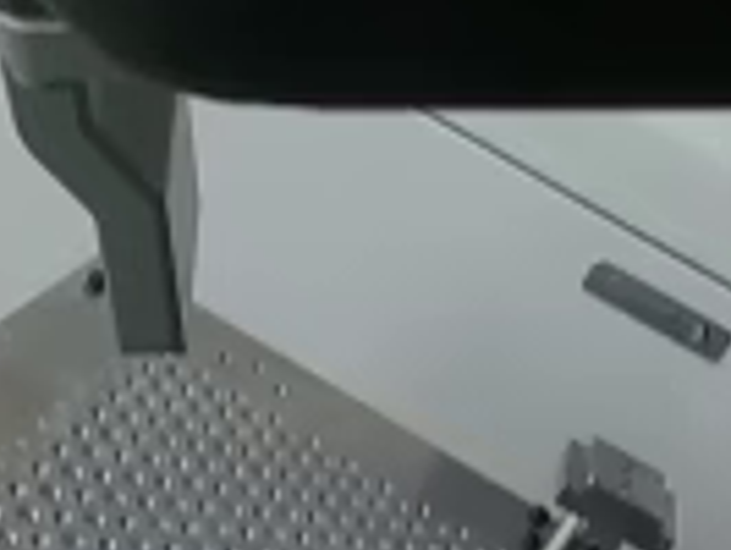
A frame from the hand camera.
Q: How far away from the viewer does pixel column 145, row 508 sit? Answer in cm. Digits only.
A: 65.8
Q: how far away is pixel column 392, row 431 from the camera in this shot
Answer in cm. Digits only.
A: 81.6
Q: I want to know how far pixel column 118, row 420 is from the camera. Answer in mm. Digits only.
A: 704
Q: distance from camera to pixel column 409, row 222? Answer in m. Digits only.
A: 1.261
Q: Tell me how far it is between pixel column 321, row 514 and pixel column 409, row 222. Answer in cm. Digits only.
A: 56.4
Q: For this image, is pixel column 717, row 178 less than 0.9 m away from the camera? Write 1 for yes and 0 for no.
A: 0
